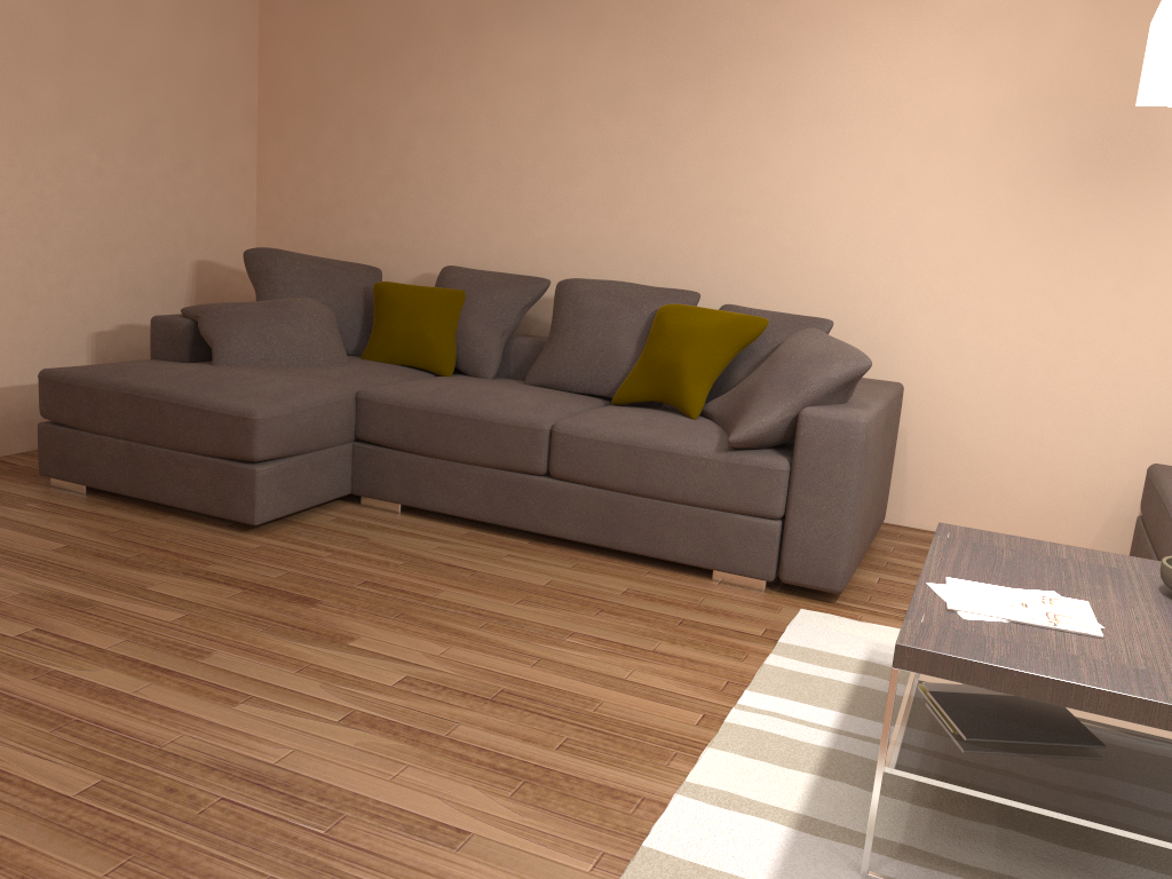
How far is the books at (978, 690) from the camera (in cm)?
252.7
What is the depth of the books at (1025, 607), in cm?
242.9
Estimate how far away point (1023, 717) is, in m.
2.455
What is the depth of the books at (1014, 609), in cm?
244.5
